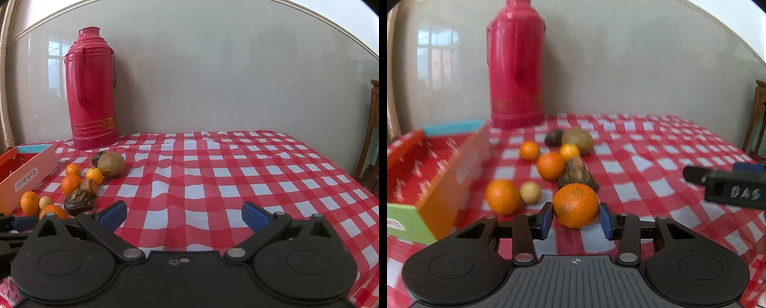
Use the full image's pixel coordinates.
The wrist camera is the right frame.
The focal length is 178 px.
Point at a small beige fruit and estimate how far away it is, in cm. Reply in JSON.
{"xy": [530, 192], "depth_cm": 18.5}
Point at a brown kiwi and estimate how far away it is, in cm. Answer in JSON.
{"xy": [578, 141], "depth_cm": 28.7}
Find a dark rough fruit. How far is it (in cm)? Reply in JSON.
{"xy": [578, 176], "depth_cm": 20.6}
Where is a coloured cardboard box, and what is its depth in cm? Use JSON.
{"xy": [446, 187], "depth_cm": 14.9}
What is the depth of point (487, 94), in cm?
48.6
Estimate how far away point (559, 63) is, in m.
0.483
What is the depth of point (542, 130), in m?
0.403
